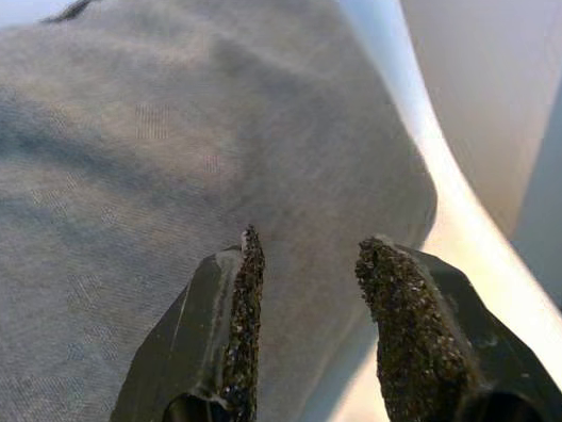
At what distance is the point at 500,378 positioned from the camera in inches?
2.37

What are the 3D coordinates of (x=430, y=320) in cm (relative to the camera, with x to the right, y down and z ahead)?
(2.5, 1.8, 7.2)

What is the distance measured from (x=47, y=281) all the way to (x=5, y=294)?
12 millimetres

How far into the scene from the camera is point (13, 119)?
0.140m

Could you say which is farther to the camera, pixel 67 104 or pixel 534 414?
pixel 67 104

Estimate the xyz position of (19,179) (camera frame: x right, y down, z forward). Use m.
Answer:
(-0.083, -0.010, 0.136)

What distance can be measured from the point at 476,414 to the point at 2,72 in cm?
16.9

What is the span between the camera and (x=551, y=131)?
0.302 metres

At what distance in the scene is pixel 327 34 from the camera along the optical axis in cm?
22.9

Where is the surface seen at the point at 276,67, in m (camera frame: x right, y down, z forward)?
(-0.002, -0.066, 0.200)

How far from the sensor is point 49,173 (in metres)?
0.137

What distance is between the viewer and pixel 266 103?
187mm

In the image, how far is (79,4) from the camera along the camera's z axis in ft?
0.664

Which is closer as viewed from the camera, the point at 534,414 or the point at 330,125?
the point at 534,414

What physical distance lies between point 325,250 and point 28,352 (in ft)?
0.349

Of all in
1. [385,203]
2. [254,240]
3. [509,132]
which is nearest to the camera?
[254,240]

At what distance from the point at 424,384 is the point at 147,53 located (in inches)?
6.39

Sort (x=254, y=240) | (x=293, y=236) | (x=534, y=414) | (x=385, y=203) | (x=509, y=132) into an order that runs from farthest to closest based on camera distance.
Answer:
(x=509, y=132) → (x=385, y=203) → (x=293, y=236) → (x=254, y=240) → (x=534, y=414)

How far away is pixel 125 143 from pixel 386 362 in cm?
10.6

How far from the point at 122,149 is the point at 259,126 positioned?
58 mm

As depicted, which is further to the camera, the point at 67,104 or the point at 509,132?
the point at 509,132

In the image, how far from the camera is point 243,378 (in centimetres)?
7.2

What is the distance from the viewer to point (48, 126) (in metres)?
0.141
